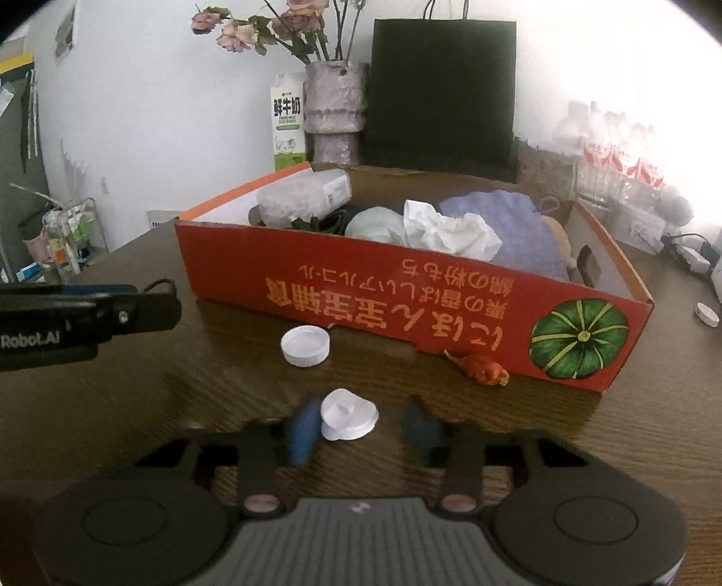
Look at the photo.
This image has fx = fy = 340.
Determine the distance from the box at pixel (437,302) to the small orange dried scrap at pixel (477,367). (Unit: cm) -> around 5 centimeters
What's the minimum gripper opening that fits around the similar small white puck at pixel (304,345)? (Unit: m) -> around 0.03 meters
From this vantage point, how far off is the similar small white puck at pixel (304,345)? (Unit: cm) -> around 21 centimeters
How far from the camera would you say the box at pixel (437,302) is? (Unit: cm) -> around 18 centimeters
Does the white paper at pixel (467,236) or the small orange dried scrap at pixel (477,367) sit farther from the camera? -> the white paper
